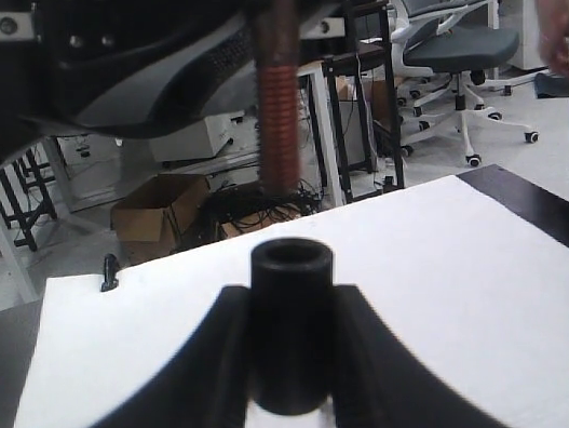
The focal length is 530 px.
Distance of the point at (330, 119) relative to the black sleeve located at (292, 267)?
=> 186.8 cm or so.
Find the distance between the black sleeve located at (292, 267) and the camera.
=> Looks like 10.6 cm.
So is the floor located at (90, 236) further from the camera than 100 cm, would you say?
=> yes
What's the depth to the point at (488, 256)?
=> About 60.1 cm.
